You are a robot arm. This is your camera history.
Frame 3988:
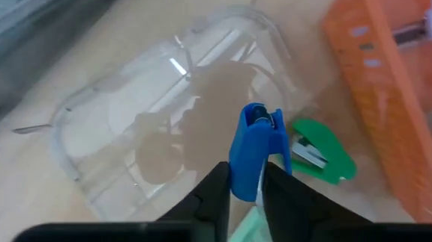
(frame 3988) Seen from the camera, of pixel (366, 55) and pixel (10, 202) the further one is pixel (10, 202).
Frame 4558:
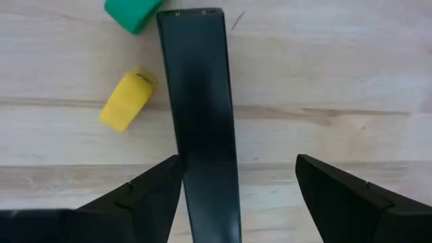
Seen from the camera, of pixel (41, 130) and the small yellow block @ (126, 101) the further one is pixel (41, 130).
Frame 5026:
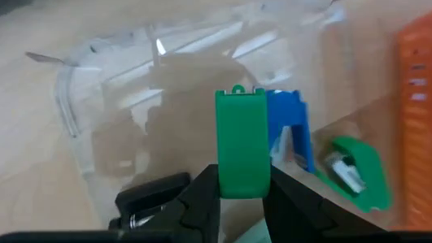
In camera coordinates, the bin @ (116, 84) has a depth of 126mm.
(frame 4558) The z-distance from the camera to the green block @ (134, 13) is 106mm.
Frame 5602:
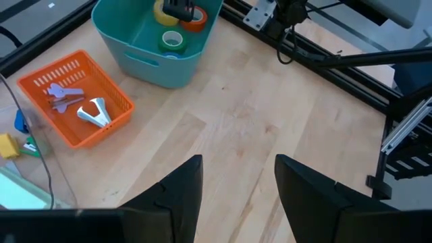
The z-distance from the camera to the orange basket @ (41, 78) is 361mm.
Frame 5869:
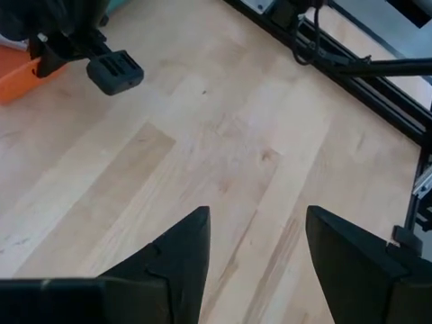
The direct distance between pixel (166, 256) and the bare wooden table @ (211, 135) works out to 353mm.
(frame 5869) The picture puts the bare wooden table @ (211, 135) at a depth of 417mm.
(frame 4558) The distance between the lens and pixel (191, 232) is 125mm.
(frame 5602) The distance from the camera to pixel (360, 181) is 464mm.
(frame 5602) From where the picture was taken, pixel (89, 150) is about 375mm away.
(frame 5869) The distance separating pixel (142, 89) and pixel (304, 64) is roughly 297mm.
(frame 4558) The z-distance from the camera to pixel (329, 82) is 162mm.
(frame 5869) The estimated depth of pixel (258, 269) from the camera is 365mm.
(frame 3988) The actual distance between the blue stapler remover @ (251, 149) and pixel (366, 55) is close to 64mm.
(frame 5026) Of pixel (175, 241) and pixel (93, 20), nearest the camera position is pixel (175, 241).
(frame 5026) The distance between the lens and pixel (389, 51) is 138mm.
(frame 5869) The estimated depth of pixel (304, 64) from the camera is 524mm.
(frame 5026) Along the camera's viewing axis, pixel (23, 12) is 117mm out.
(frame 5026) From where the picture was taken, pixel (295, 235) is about 69mm away.
